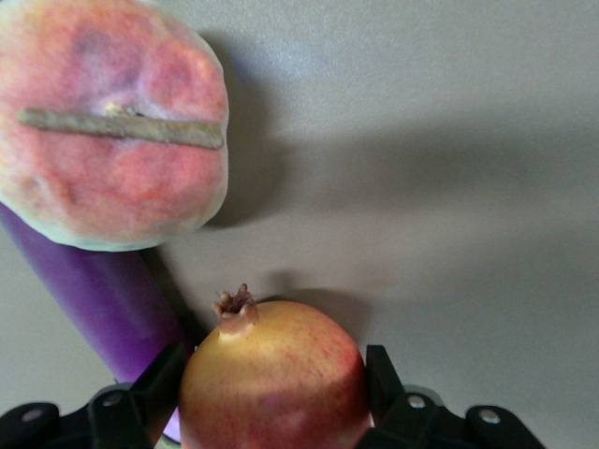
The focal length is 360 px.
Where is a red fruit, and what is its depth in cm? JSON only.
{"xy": [273, 381], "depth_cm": 12.0}
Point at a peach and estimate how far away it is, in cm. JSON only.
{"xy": [86, 56], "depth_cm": 8.8}
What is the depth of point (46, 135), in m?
0.09
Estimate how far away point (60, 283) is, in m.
0.14
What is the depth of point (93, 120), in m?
0.09
